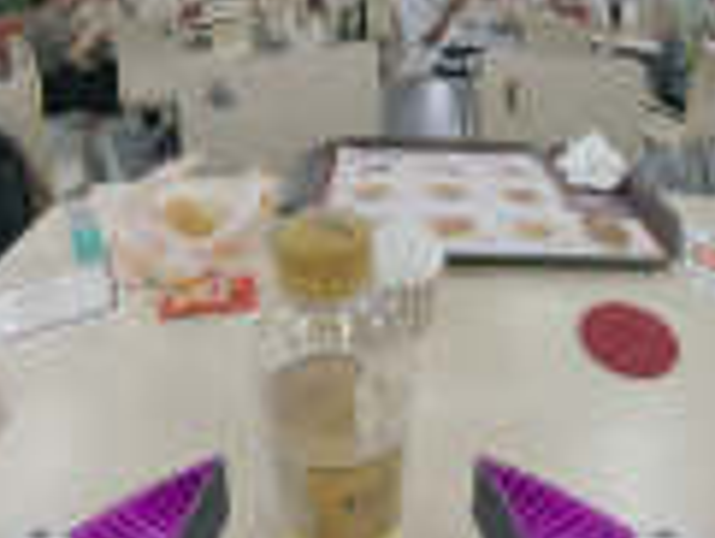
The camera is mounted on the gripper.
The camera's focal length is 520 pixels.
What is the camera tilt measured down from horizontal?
34 degrees

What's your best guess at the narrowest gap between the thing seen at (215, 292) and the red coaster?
267 mm

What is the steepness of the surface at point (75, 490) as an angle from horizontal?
0 degrees

